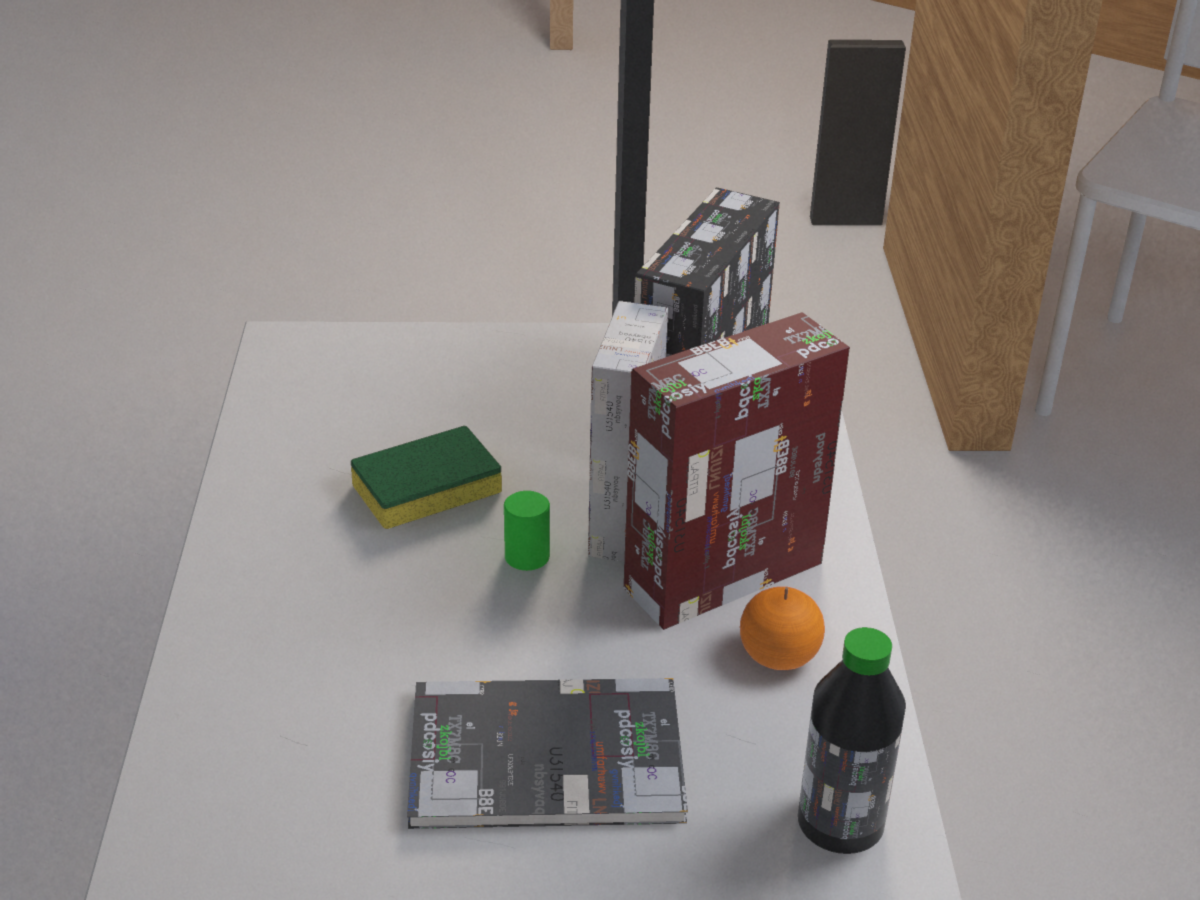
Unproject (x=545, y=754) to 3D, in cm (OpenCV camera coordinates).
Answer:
(-3.8, 21.2, 116.8)

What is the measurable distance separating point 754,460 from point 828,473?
0.085 m

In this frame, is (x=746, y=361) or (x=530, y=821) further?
(x=746, y=361)

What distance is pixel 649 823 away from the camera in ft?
3.721

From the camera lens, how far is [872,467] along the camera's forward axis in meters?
2.840

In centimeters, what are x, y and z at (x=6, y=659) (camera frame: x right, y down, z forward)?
(-85.9, 30.3, 242.3)

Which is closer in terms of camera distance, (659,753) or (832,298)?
(659,753)

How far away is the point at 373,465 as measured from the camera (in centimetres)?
140.9

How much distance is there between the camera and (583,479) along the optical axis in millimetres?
1445

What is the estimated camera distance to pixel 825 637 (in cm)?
128.9

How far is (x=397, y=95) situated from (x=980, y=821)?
2452 mm

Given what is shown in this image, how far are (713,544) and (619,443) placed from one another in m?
0.106

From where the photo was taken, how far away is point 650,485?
1.236 metres

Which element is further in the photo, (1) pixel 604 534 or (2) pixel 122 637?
(2) pixel 122 637

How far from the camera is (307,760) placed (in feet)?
3.857

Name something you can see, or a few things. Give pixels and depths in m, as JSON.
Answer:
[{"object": "bottle", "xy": [852, 747], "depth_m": 1.058}, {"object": "book", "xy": [546, 754], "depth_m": 1.168}]

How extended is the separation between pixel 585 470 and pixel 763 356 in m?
0.282

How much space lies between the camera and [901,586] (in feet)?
8.504
